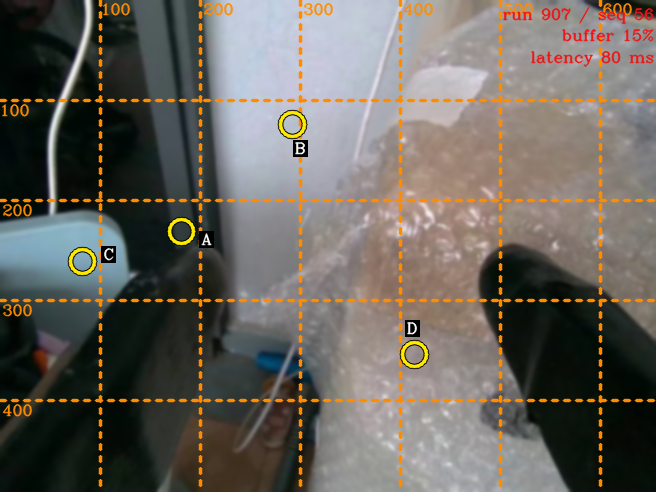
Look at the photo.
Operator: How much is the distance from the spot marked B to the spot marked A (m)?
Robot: 0.302 m
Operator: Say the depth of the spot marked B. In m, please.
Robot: 0.697 m
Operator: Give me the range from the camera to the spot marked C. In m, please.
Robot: 0.389 m
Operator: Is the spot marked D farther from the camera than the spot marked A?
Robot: No
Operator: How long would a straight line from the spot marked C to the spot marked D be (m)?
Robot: 0.356 m
